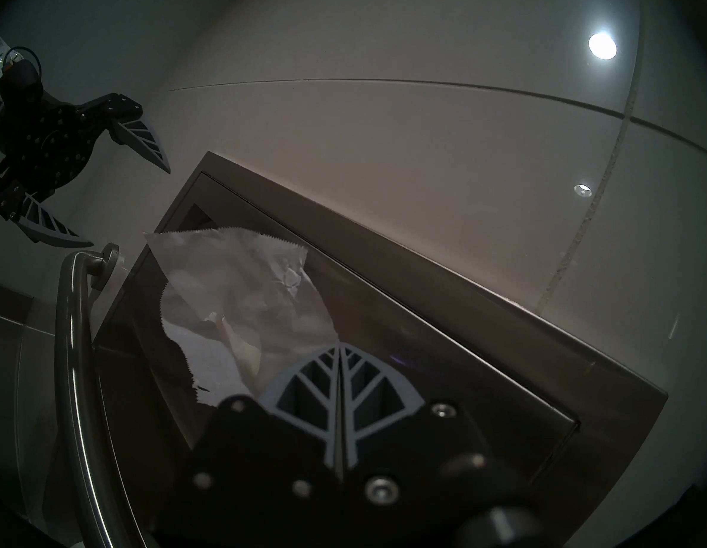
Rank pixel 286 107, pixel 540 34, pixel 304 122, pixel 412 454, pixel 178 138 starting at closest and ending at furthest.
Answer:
1. pixel 412 454
2. pixel 540 34
3. pixel 304 122
4. pixel 286 107
5. pixel 178 138

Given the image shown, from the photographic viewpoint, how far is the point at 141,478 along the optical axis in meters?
0.186

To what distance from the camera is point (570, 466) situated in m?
0.085

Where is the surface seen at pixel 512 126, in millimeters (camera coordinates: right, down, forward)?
(90, -83, 152)

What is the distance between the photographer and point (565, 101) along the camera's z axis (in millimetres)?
140

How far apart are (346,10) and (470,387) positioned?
44.0 cm

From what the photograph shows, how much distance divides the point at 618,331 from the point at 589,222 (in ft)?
0.160

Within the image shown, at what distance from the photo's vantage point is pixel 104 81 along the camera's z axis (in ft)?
2.785

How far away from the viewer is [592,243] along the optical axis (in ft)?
0.373

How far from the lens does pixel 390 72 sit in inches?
8.86

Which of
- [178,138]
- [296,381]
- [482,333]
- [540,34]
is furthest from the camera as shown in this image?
[178,138]

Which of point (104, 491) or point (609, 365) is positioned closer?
point (609, 365)

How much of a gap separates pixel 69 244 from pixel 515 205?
11.10 inches

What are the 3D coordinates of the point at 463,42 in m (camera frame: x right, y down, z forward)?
(0.086, -0.178, 0.196)

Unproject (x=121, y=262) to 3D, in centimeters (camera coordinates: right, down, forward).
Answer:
(-34.9, -1.7, 38.7)

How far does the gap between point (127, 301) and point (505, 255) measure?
1.268 ft

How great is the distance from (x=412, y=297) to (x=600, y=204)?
0.096 meters

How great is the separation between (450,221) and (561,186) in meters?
0.055

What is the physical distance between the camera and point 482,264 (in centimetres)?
13.5

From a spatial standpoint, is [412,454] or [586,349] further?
[586,349]

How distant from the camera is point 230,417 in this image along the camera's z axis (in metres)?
0.066

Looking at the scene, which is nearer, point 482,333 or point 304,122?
point 482,333

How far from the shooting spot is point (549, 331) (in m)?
0.107
